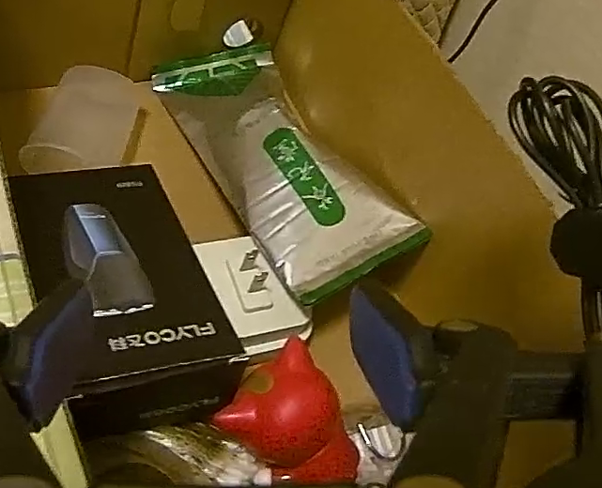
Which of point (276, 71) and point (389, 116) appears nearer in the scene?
point (389, 116)

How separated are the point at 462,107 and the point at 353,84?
92 mm

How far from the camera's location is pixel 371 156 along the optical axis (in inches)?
15.70

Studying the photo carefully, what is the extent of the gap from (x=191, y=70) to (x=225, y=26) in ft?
0.117

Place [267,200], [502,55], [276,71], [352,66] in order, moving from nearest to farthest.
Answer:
[267,200]
[352,66]
[276,71]
[502,55]

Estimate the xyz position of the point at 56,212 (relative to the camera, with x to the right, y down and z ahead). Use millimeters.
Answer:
(-109, -12, 302)

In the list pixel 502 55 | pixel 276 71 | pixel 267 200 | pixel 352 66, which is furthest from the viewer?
pixel 502 55

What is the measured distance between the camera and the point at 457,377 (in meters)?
0.091

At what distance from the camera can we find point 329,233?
34.9cm

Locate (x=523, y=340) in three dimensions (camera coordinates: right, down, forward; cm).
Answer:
(10.5, 4.8, 31.9)

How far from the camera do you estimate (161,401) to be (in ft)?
0.872

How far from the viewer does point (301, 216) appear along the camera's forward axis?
1.150 feet

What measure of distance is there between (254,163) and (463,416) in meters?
0.295

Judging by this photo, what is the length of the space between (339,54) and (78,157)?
0.163m

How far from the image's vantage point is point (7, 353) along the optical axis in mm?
92

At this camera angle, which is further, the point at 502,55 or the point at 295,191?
the point at 502,55

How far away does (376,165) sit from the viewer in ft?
1.298

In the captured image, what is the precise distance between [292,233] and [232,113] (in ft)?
0.289

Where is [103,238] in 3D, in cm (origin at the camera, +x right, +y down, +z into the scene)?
(-8.6, -0.1, 29.9)

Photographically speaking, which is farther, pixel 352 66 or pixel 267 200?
pixel 352 66

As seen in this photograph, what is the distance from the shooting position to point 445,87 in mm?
331

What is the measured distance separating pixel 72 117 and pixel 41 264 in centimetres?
12.3

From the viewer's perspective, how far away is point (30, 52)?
373mm
